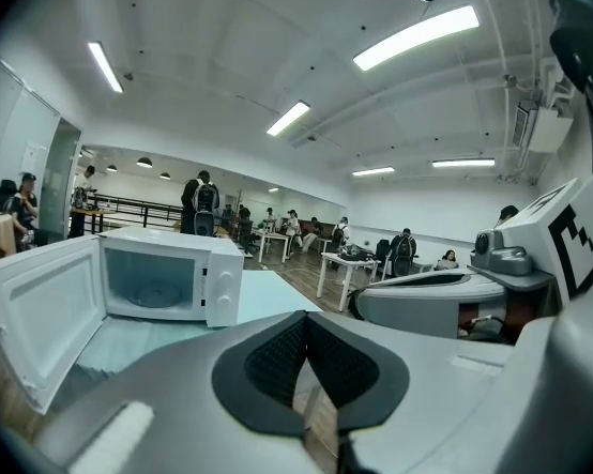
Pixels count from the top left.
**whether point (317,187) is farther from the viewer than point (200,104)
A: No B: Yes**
B

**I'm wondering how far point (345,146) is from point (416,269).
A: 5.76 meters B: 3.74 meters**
B

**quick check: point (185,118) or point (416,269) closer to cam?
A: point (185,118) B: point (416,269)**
A

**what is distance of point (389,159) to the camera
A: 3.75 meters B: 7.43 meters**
A

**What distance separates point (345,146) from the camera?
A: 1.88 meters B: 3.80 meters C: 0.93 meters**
B

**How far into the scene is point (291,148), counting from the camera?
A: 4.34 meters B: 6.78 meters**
A

